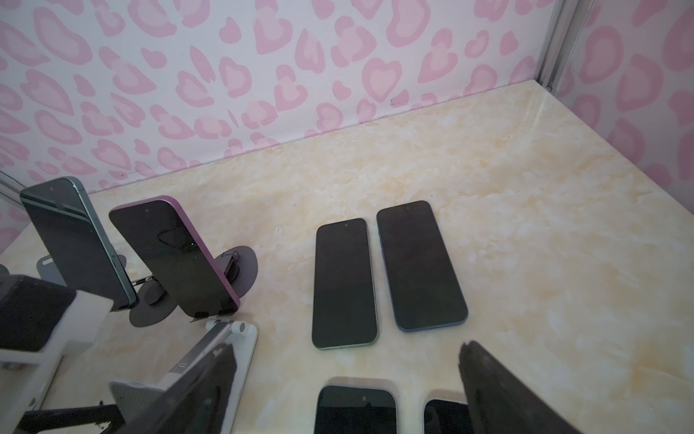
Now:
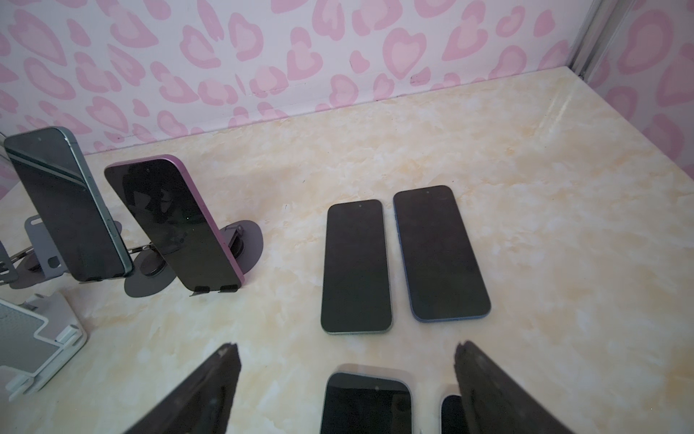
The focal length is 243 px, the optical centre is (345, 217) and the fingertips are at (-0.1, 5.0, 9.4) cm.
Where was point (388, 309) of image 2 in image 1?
[374, 321]
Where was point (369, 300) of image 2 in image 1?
[356, 314]
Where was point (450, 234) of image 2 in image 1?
[430, 247]
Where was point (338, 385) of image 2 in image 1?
[329, 398]
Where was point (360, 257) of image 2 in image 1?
[347, 274]
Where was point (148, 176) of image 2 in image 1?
[147, 216]
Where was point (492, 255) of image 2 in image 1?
[468, 263]
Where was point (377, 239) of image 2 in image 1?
[362, 255]
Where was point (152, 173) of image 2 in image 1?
[150, 213]
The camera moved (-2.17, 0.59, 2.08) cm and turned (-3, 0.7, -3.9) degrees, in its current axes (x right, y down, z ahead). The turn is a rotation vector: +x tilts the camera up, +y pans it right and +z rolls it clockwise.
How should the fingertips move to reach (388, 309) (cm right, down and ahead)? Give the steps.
Same point in image 1: (374, 321)
Lens distortion: small
Corrected for the turn = (374, 321) rotated by (3, -0.7, 3.9) degrees = (364, 308)
Disparity in x = 364 − 388 = -24 px
Pixels from centre = 364 − 345 = 19 px
Depth = (focal length × move right − pixels from centre × move ahead) ÷ disparity = (243 × (-2.17) − 19 × 2.08) ÷ (-24) = (-527.31 − 39.52) ÷ (-24) = -566.83 ÷ (-24) = 23.6 cm
Right of the camera ≈ 4.2 cm
Down from the camera ≈ 8.3 cm
From the fingertips = (right, down, depth) − fingertips = (4.2, 8.3, 23.6) − (-0.1, 5.0, 9.4) = (4.3, 3.3, 14.2) cm
If I closed now, would that point be between the fingertips? no
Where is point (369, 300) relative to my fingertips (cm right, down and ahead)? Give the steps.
Same point in image 1: (356, 314)
Lens distortion: small
Corrected for the turn = (356, 314) rotated by (3, -0.7, 3.9) degrees = (347, 300)
Disparity in x = 347 − 369 = -22 px
Pixels from centre = 347 − 345 = 2 px
Depth = (focal length × move right − pixels from centre × move ahead) ÷ disparity = (243 × (-2.17) − 2 × 2.08) ÷ (-22) = (-527.31 − 4.16) ÷ (-22) = -531.47 ÷ (-22) = 24.2 cm
Right of the camera ≈ 2.5 cm
Down from the camera ≈ 7.7 cm
From the fingertips = (right, down, depth) − fingertips = (2.5, 7.7, 24.2) − (-0.1, 5.0, 9.4) = (2.6, 2.7, 14.8) cm
If I closed now, would that point be between the fingertips? no
